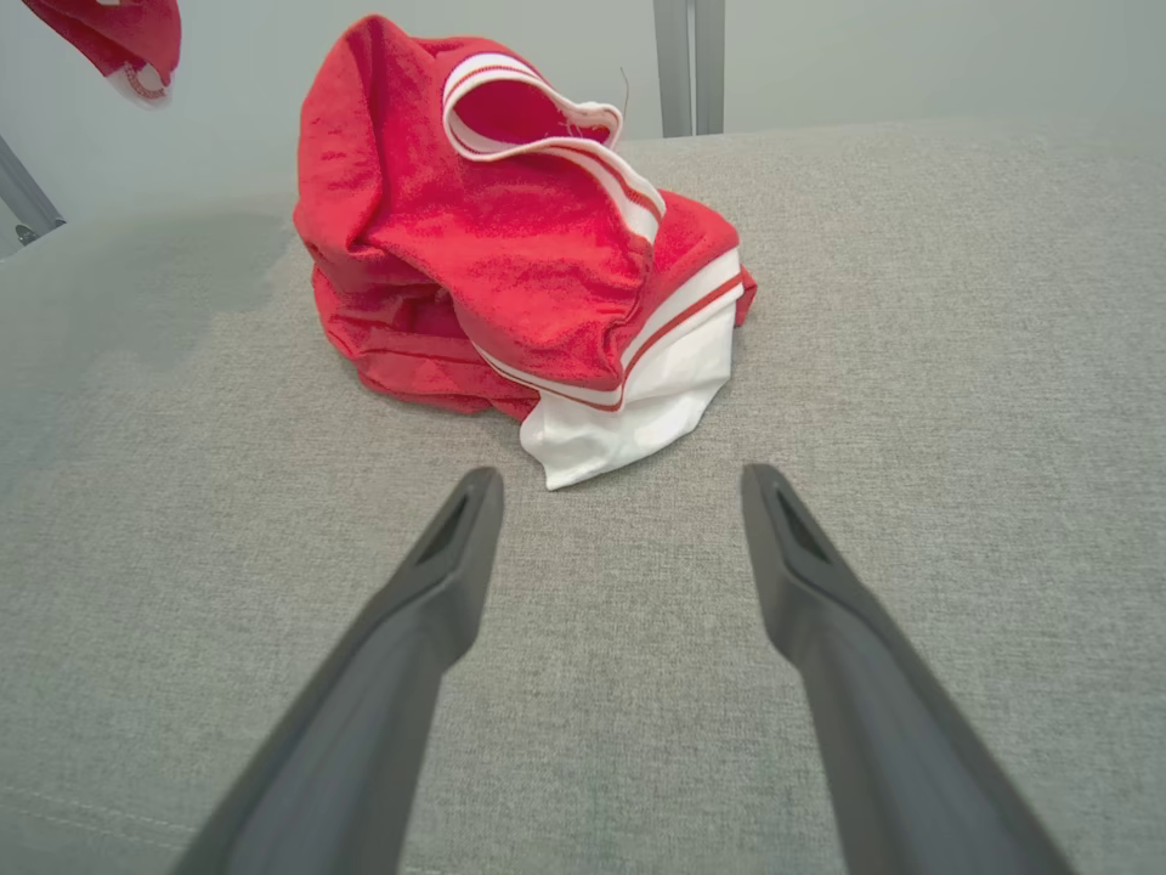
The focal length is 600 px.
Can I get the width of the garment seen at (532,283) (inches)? 7.2 in
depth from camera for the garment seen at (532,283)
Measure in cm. 19.9 cm
